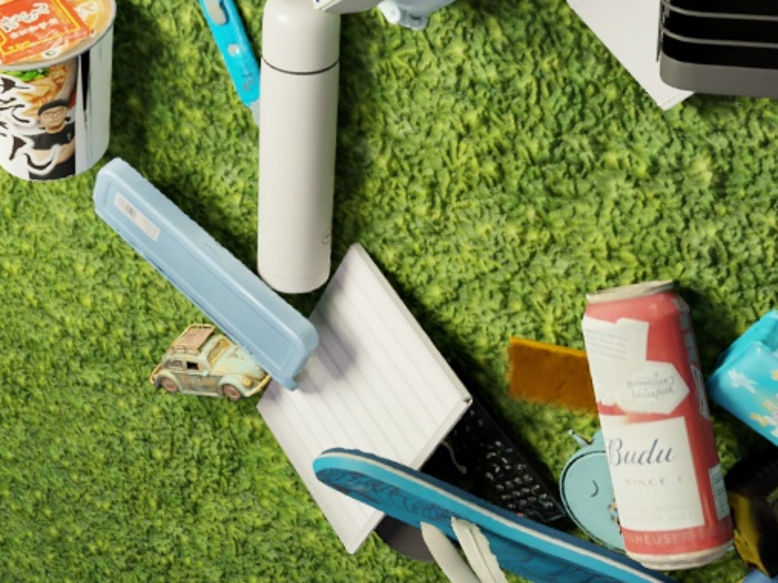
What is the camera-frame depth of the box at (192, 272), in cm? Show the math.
Edge pixels: (99, 171), (305, 364)
True span across the line of sight ~ 21.2 cm
Span in the image = sqrt((305 - 99)**2 + (364 - 171)**2) = 282 px
Focal length ~ 1410 px
Depth = focal length * true span / span in the image = 1410 * 21.2 / 282 = 106.0 cm
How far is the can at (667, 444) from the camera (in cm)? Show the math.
Edge pixels: (629, 286), (685, 568)
True span across the line of sight ~ 17.9 cm
Span in the image = sqrt((685 - 629)**2 + (568 - 286)**2) = 288 px
Depth = focal length * true span / span in the image = 1410 * 17.9 / 288 = 87.6 cm
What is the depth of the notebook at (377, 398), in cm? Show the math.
Edge pixels: (358, 244), (352, 552)
True span across the line of sight ~ 22.9 cm
Span in the image = sqrt((358 - 352)**2 + (552 - 244)**2) = 308 px
Depth = focal length * true span / span in the image = 1410 * 22.9 / 308 = 104.8 cm
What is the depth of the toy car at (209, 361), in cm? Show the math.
Edge pixels: (150, 376), (269, 376)
True span across the line of sight ~ 9.5 cm
Span in the image = 269 - 150 = 119 px
Depth = focal length * true span / span in the image = 1410 * 9.5 / 119 = 112.6 cm
